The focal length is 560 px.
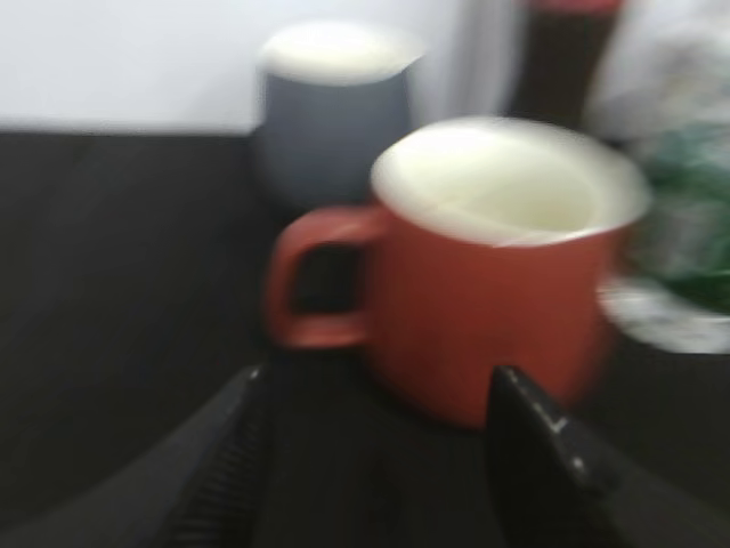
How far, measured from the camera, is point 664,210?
22.3cm

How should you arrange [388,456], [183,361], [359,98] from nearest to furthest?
[388,456], [183,361], [359,98]

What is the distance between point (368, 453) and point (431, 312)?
2.02 inches

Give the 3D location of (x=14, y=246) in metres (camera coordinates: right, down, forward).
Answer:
(-0.169, -0.004, 0.273)

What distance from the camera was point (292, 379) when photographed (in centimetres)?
21.0

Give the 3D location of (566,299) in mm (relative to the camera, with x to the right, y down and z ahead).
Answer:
(64, 14, 179)

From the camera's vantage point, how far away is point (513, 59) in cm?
33.5

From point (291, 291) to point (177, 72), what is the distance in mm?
209

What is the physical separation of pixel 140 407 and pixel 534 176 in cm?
16.8

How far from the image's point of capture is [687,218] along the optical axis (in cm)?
21.3

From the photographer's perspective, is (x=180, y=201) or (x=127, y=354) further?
(x=180, y=201)

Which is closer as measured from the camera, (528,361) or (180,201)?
(528,361)

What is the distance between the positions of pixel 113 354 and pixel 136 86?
0.231m

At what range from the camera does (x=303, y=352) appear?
221mm

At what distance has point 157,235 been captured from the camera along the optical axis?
0.934ft

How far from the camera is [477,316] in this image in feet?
0.597

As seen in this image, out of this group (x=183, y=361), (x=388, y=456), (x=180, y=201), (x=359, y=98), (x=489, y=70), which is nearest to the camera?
(x=388, y=456)

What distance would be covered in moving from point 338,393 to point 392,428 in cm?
2.5

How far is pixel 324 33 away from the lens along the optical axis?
311 mm

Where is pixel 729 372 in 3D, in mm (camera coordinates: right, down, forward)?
(143, 46, 222)

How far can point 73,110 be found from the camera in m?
0.388

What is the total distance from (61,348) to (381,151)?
0.547 ft

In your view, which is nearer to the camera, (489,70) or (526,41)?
(526,41)
